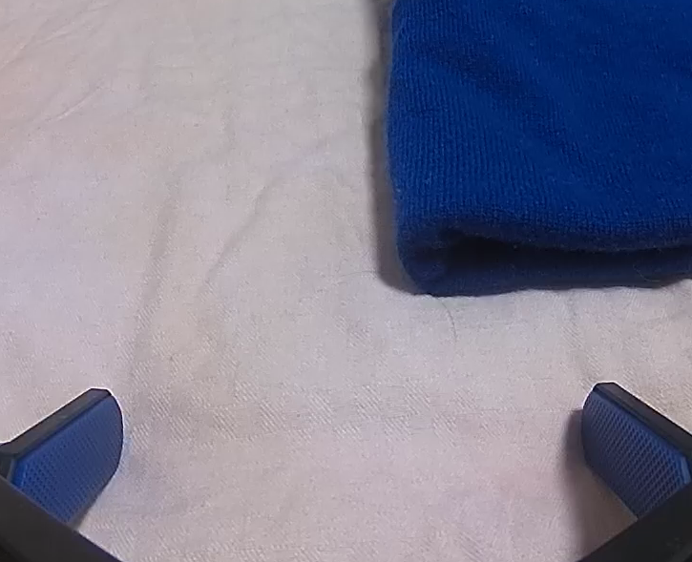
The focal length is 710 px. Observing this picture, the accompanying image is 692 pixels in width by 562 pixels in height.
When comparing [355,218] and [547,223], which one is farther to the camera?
[355,218]

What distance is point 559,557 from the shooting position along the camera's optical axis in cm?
12.6

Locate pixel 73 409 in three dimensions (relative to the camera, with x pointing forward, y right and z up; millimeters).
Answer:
(128, -52, -25)

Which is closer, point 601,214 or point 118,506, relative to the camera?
point 118,506

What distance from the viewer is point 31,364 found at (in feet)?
0.530

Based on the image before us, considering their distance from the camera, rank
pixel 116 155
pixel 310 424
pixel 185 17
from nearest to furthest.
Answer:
pixel 310 424 < pixel 116 155 < pixel 185 17

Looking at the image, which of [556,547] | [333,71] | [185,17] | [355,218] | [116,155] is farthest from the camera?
[185,17]

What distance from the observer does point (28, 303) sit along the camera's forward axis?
0.176 m

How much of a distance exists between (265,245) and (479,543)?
97mm

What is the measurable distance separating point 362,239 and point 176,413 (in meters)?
0.070

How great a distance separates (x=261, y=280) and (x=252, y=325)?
0.015 metres

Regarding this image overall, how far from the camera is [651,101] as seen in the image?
194mm

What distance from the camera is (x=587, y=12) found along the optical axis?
22.0 cm

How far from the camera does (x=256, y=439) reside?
0.148 meters

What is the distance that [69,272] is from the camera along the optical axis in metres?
0.184

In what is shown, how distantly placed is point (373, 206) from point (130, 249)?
0.069 metres

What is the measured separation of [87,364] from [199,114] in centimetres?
10.8

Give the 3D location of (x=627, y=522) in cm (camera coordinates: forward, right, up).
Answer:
(13.0, 5.6, -4.9)

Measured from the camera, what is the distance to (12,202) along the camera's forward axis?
0.674 ft

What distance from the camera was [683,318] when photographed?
0.546 feet

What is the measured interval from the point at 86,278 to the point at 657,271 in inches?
5.98

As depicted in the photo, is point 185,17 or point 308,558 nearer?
point 308,558

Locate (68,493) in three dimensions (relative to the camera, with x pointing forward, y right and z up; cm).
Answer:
(11.8, -5.0, -3.9)
